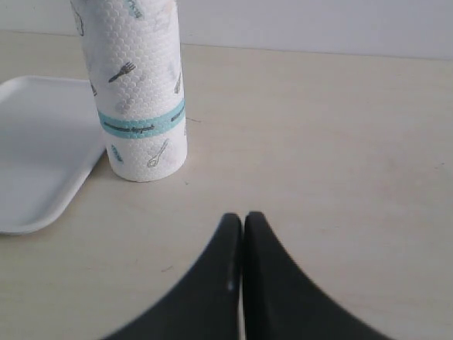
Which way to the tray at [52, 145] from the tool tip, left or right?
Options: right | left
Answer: left
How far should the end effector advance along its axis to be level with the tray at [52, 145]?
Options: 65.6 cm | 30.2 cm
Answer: 30.2 cm
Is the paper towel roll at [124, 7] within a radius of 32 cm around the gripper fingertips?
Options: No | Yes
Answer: Yes
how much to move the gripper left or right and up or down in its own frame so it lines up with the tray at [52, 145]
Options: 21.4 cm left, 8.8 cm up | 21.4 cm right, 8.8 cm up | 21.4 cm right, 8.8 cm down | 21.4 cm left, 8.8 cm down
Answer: 21.4 cm left, 8.8 cm down
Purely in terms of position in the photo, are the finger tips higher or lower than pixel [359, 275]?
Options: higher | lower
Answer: higher
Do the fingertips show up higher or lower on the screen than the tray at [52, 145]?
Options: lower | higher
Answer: lower
